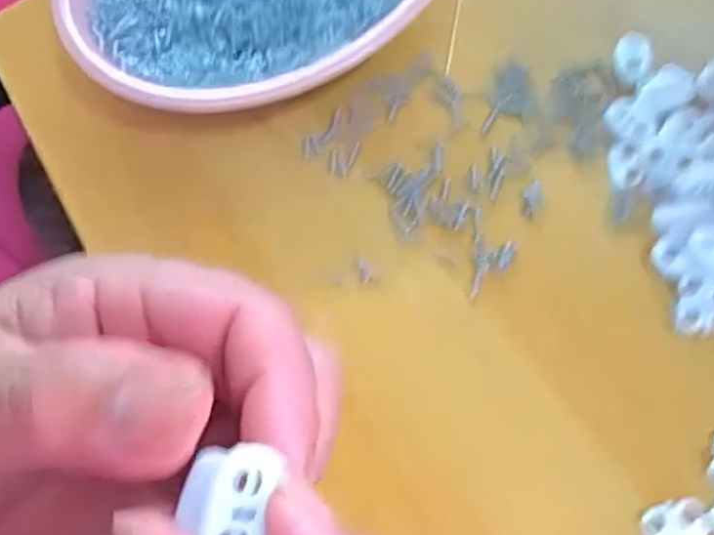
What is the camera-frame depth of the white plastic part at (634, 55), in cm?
29.1
